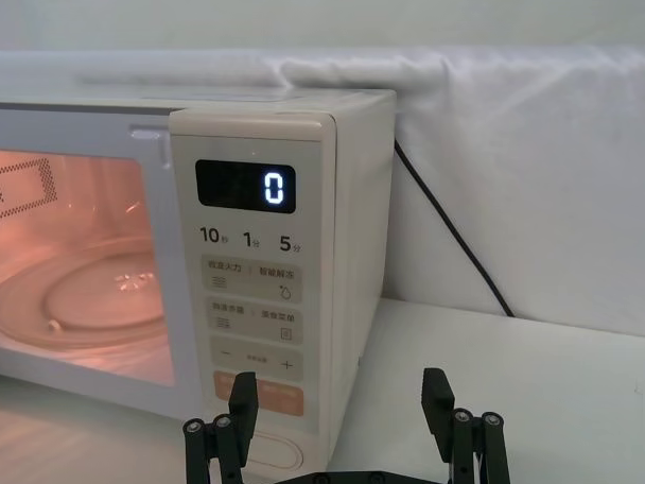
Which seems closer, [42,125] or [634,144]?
[42,125]

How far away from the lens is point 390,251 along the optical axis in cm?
52.5

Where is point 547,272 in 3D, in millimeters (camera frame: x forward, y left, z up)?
(471, -256, -34)

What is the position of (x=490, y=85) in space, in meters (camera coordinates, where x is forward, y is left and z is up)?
(0.414, -0.167, 0.155)

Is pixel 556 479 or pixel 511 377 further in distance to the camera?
pixel 511 377

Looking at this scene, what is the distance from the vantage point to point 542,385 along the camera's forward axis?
394 mm

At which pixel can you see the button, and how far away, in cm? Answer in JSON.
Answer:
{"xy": [273, 450], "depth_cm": 26.9}

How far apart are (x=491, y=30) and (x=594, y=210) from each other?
0.245 meters

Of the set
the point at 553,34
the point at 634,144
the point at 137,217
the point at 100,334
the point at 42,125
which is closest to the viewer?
the point at 42,125

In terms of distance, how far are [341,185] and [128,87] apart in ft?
1.364

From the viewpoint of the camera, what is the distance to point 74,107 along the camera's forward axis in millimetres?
219

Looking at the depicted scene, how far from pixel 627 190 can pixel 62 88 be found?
0.699 m

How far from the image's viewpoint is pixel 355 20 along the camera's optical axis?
0.545 metres

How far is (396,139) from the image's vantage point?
46.6 cm

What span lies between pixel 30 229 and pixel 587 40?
27.10 inches

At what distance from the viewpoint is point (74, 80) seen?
1.872ft

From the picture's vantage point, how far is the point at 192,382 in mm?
267

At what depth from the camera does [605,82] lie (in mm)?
383
